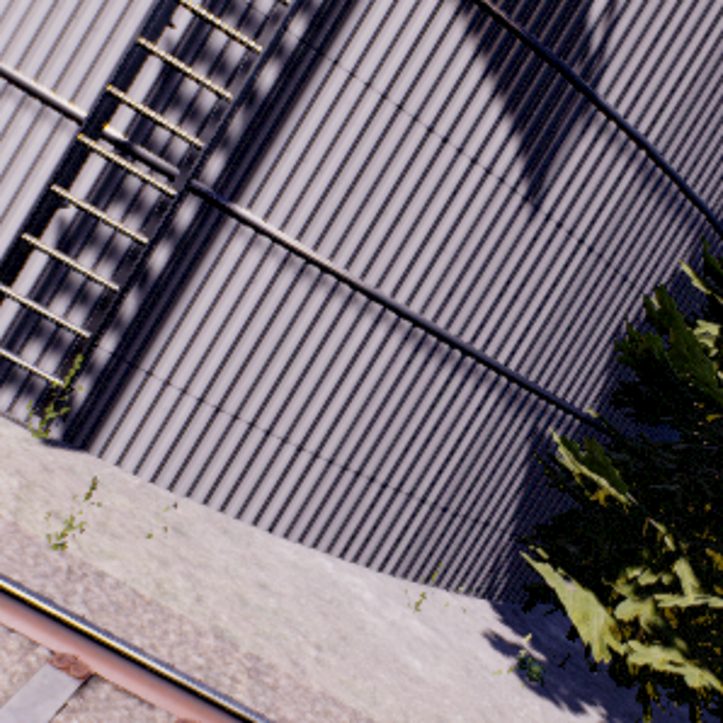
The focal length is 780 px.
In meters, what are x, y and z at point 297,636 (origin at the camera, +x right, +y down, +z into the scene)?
(-0.49, 2.35, 6.82)

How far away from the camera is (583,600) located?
8.41 meters

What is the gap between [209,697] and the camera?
4773 mm

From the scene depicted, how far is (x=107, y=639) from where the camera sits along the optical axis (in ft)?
15.8

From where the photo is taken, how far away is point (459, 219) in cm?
824

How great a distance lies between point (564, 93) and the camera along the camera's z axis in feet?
26.7

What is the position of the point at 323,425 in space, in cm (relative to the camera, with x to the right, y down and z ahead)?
(-33, 69, 851)

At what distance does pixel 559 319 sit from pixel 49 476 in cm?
549

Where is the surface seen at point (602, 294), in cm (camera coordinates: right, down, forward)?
(299, -82, 917)

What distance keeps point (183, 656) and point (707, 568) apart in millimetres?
6052

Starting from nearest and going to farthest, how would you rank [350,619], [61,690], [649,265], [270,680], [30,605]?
[61,690] → [30,605] → [270,680] → [350,619] → [649,265]

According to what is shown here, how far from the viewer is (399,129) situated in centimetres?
794

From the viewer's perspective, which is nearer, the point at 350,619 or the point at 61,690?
the point at 61,690

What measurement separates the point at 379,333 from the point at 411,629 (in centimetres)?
313

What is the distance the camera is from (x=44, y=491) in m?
7.07

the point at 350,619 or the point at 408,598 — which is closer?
the point at 350,619

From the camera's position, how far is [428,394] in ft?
28.7

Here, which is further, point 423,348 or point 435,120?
point 423,348

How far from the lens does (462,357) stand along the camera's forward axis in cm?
873

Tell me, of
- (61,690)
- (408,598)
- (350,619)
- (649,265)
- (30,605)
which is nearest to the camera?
(61,690)

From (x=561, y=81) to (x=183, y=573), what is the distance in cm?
611

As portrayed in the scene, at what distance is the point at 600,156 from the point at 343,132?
2.92 metres

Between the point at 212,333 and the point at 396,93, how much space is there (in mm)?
3028
